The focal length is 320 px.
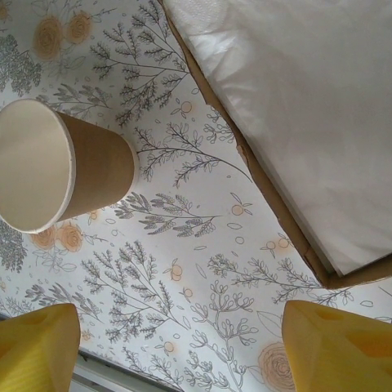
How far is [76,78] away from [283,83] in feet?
0.661

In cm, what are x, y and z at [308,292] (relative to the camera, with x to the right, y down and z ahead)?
(7.8, 6.7, 22.5)

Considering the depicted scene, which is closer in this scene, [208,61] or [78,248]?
[208,61]

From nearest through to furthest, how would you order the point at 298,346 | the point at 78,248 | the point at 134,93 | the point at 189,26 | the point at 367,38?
the point at 298,346 → the point at 367,38 → the point at 189,26 → the point at 134,93 → the point at 78,248

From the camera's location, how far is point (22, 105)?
196 mm

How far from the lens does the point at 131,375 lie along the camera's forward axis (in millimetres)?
297

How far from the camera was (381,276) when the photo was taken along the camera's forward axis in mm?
159

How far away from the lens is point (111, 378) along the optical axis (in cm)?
30.6

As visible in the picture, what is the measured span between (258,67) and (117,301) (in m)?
0.232

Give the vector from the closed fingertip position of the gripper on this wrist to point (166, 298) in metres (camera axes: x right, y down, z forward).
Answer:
(-0.021, 0.052, 0.179)

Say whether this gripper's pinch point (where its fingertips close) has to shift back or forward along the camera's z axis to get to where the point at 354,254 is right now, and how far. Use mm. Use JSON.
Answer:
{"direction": "forward", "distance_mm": 78}

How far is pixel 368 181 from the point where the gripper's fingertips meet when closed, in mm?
134

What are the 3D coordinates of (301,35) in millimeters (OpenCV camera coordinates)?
(60, -92, 186)

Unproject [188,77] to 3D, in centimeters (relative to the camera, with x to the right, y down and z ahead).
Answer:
(-0.6, -9.3, 25.0)

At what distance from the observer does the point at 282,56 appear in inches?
7.50

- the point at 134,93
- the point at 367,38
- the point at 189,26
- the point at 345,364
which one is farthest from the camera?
the point at 134,93

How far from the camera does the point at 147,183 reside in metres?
0.272

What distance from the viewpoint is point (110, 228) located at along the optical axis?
0.956 feet

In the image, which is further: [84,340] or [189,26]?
[84,340]

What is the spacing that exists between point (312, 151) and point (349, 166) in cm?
2.1

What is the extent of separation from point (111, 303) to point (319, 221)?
0.209m

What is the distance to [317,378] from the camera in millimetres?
75

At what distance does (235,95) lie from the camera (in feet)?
0.638

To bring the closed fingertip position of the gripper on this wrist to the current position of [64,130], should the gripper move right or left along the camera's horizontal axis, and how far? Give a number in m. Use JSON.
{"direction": "left", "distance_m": 0.074}

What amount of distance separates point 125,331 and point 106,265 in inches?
2.51

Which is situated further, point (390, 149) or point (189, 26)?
point (189, 26)

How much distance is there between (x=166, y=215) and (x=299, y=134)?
0.126 metres
